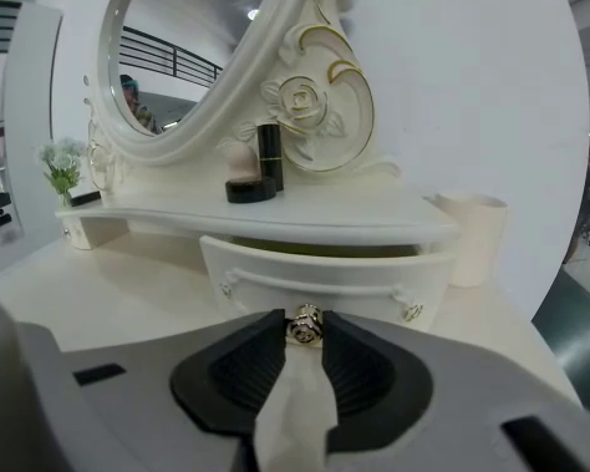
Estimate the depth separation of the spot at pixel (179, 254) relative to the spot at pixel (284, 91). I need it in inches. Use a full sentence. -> Along the viewing axis, the spot at pixel (179, 254) lies beyond the spot at pixel (284, 91) by 3.4 in.
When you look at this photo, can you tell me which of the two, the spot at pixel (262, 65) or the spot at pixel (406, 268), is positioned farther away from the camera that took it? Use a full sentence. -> Comparing how far the spot at pixel (262, 65) and the spot at pixel (406, 268) are from the camera, the farther is the spot at pixel (262, 65).
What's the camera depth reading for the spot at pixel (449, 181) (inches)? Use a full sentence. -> Measured from the camera, the spot at pixel (449, 181) is 8.4 in away.
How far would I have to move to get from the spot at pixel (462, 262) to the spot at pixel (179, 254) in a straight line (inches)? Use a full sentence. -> From the spot at pixel (462, 262) to the spot at pixel (179, 254) it is 14.0 in.
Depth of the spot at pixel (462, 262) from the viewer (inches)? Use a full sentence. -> Along the camera's viewing axis, the spot at pixel (462, 262) is 5.6 in out.
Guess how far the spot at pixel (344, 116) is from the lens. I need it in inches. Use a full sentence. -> Measured from the camera, the spot at pixel (344, 116) is 7.2 in away.
